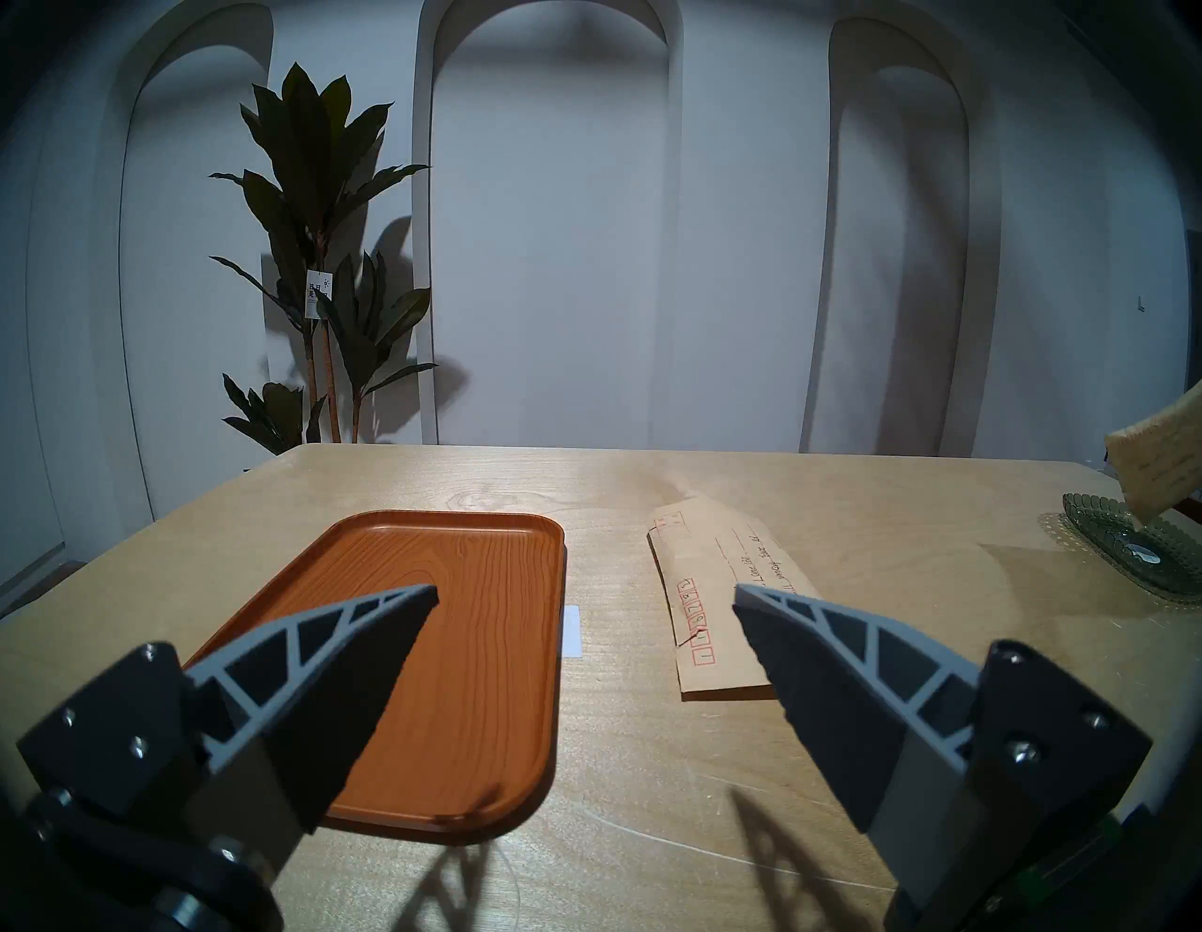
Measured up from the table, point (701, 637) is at 1.5 centimetres.
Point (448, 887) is 0.0 centimetres above the table.
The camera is 15.8 centimetres above the table.
